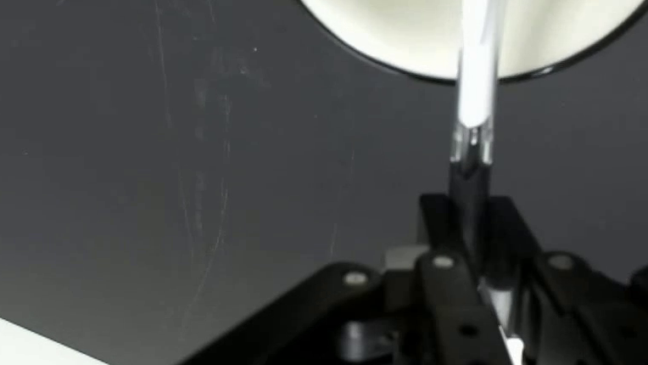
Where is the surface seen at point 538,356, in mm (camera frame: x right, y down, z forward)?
(43, 35, 125)

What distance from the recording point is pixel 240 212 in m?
0.440

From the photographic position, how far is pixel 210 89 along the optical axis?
1.109 feet

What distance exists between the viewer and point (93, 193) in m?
0.459

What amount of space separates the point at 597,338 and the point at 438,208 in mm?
65

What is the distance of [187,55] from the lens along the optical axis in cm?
31.9

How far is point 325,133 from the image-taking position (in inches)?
13.72

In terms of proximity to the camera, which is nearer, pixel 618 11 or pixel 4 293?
pixel 618 11

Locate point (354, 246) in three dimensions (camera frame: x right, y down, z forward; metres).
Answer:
(0.023, 0.046, 0.447)

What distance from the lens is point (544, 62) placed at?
0.159 m

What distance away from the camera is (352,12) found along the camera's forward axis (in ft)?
0.559

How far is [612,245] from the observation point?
382 mm

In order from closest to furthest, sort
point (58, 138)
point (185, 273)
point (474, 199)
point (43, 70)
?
point (474, 199)
point (43, 70)
point (58, 138)
point (185, 273)

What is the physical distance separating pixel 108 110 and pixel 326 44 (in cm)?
15.1

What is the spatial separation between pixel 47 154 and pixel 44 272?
0.731 ft

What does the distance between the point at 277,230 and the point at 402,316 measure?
334 millimetres

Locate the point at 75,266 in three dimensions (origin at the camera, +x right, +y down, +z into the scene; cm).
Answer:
(-22.4, 7.6, 58.1)

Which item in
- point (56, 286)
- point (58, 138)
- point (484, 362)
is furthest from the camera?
point (56, 286)

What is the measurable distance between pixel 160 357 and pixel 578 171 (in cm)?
57.7

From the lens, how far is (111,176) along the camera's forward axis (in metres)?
0.433

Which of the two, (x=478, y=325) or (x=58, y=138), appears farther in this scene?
(x=58, y=138)

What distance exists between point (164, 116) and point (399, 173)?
0.141 meters

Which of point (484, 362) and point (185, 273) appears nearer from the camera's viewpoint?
point (484, 362)
